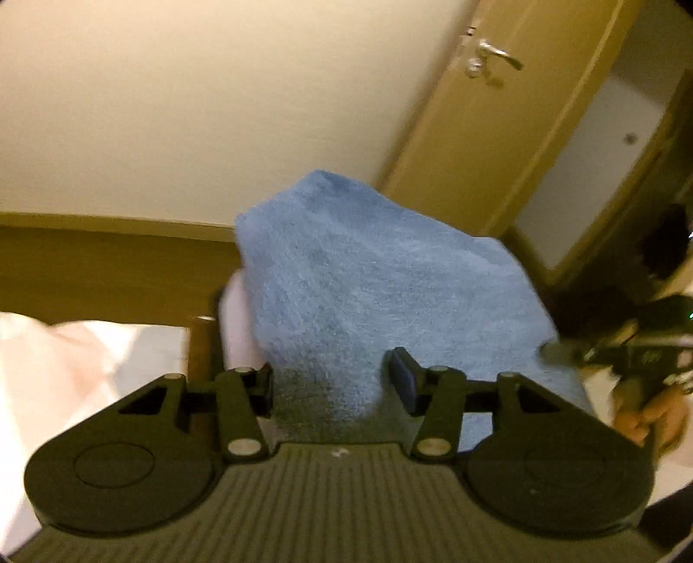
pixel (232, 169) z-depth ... 103.2 centimetres
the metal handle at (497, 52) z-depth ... 61.2 centimetres
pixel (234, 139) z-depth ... 94.7 centimetres
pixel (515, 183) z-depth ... 116.8 centimetres
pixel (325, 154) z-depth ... 109.7 centimetres
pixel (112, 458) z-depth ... 4.8 centimetres
